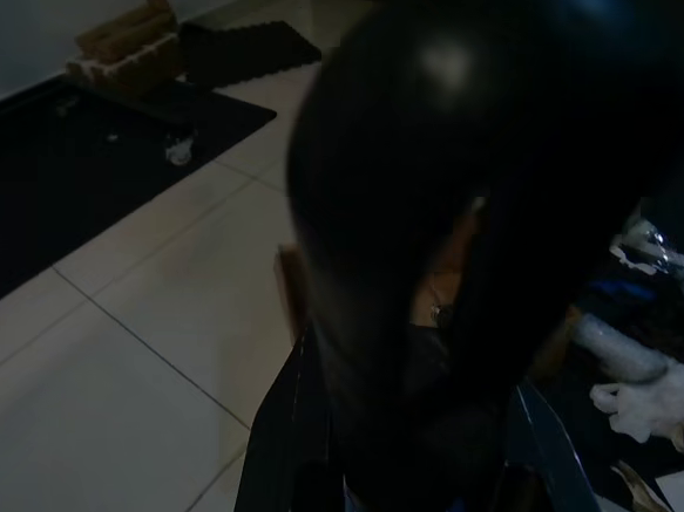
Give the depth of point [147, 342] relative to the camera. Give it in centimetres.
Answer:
About 103.4 cm
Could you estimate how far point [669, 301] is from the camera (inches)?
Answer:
About 36.5 in
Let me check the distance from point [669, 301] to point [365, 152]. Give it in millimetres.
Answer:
About 1092 mm
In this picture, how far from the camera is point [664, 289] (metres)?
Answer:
About 0.997 m
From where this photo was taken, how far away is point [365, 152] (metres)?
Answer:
About 0.047 m
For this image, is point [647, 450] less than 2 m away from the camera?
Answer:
Yes
